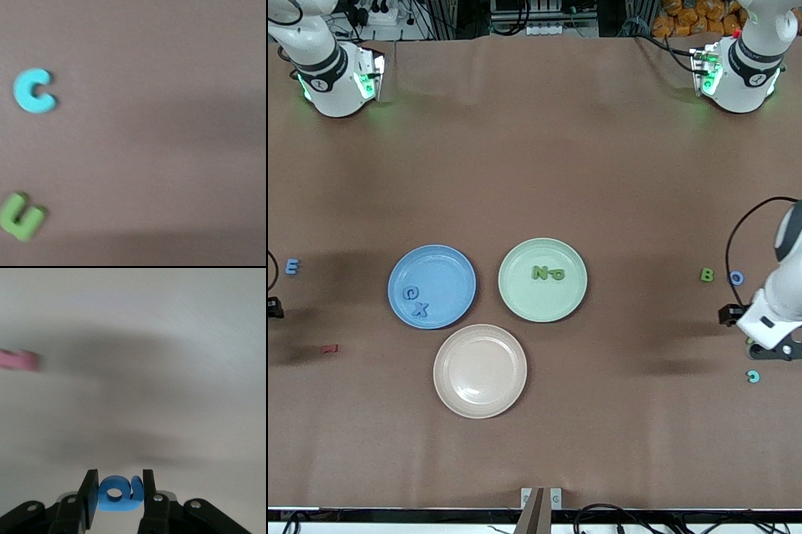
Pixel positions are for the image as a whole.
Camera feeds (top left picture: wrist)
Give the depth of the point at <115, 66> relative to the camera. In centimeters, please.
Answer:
24.7 cm.
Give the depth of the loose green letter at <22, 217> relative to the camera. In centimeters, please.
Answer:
24.9 cm.
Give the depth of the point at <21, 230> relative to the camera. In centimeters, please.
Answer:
24.4 cm.
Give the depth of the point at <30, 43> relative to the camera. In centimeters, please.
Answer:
24.5 cm.
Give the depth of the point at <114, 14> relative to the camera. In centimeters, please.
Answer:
24.5 cm.
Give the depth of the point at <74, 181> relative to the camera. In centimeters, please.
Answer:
25.0 cm.
